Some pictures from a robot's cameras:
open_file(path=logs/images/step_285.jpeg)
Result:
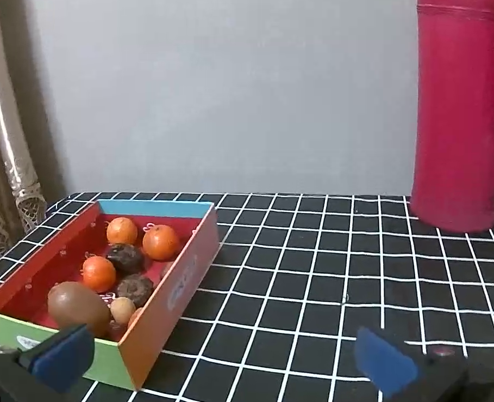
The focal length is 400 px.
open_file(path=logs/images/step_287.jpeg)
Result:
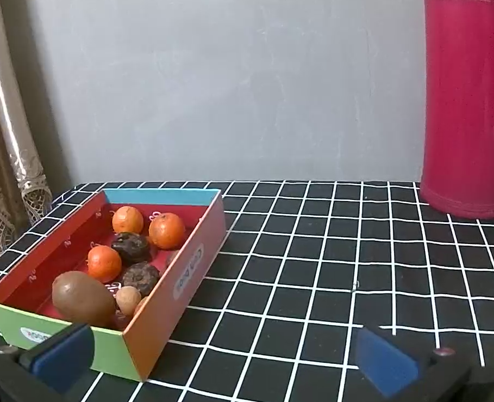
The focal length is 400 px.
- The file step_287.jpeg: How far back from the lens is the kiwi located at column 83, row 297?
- 32.5cm.
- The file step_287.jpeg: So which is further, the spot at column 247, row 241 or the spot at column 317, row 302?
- The spot at column 247, row 241.
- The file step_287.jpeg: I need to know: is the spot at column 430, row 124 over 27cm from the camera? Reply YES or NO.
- YES.
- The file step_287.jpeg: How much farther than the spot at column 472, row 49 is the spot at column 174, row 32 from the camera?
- 20.9cm.
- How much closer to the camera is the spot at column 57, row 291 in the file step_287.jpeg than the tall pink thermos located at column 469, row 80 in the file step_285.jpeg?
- 7.7cm.
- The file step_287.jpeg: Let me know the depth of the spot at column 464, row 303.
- 33.2cm.
